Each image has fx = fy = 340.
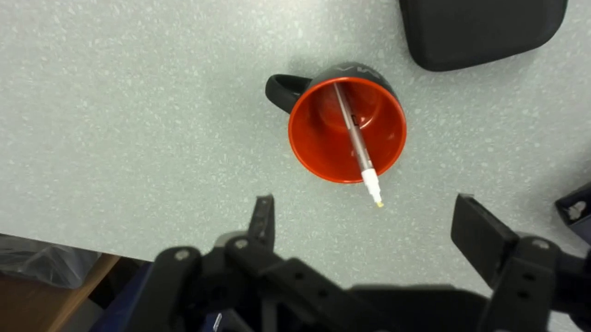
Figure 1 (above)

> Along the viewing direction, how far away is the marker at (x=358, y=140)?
about 27.2 cm
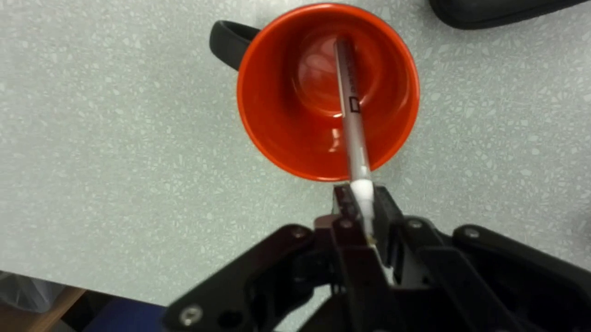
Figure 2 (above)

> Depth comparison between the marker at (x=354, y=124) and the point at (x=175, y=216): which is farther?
the point at (x=175, y=216)
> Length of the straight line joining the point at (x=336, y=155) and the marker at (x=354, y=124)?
about 3.0 cm
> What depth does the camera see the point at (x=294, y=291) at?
about 12.2 cm
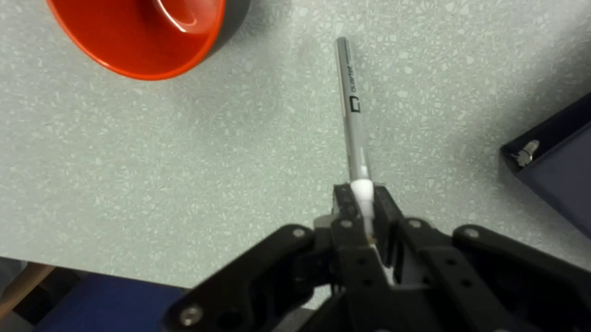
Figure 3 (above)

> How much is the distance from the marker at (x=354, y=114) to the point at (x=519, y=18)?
about 12.6 cm
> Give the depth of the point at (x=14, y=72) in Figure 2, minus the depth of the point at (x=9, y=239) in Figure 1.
-96.2 cm
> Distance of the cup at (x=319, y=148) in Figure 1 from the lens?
about 30.0 cm
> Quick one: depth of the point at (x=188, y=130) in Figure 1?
about 38.1 cm
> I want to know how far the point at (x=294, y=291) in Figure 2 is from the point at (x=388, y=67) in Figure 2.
about 14.4 cm
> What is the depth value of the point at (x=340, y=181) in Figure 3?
about 27.9 cm
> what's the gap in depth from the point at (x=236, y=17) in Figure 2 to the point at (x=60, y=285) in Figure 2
about 91.2 cm
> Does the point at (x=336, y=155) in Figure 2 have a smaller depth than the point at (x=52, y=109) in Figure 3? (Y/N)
Y
